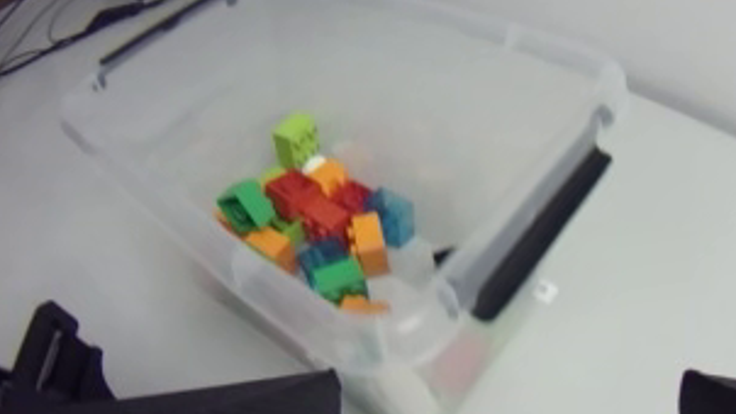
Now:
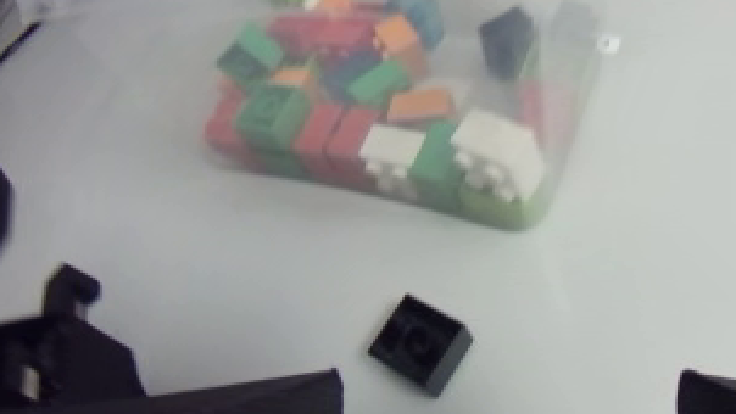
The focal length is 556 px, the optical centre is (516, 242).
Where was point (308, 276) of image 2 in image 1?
hidden
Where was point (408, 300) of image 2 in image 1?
out of view
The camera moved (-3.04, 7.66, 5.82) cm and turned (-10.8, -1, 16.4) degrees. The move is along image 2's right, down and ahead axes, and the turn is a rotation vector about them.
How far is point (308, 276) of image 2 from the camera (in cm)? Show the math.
Same point in image 1: hidden, so can't triangulate
Estimated depth ≈ 27.5 cm
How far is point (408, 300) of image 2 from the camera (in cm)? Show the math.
Same point in image 1: out of view, so can't triangulate
Estimated depth ≈ 23.7 cm
